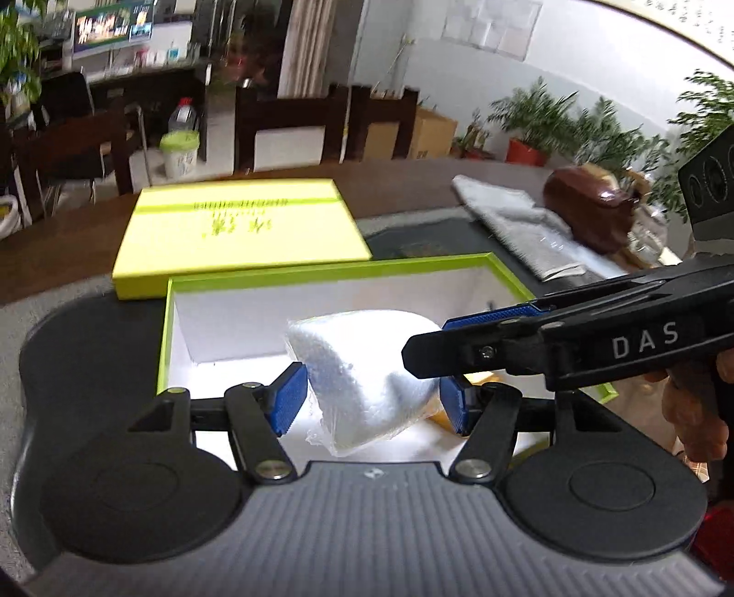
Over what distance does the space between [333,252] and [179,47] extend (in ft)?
7.897

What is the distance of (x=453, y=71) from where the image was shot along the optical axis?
8.811 ft

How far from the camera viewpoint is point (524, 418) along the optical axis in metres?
0.087

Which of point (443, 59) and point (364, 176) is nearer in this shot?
point (364, 176)

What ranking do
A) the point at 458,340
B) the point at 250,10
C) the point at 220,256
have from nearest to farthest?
1. the point at 458,340
2. the point at 220,256
3. the point at 250,10

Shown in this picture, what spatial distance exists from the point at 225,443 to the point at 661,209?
3.215 ft

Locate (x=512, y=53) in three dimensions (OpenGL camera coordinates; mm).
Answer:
(1159, 1953, -2168)

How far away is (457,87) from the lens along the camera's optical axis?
2.703 m

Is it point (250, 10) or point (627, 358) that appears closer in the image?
point (627, 358)

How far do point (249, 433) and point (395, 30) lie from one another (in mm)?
3911

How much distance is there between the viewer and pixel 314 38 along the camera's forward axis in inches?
113.13

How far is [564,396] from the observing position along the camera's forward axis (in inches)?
3.33

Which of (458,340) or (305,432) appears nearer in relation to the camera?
(458,340)

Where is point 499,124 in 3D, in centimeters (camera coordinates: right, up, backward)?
(104.8, 136.5, -246.7)

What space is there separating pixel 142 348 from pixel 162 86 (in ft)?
7.393

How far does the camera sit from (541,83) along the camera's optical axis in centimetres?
204.0

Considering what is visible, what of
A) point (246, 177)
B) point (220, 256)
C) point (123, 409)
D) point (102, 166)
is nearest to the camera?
point (123, 409)

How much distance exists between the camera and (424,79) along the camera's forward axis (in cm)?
296.4

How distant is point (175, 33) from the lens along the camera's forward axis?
4.987ft

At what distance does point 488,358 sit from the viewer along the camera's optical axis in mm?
101

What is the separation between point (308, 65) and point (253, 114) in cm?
299.9

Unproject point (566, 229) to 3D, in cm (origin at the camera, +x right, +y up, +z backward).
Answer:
(38.5, 11.8, -59.6)

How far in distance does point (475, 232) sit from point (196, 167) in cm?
224.1
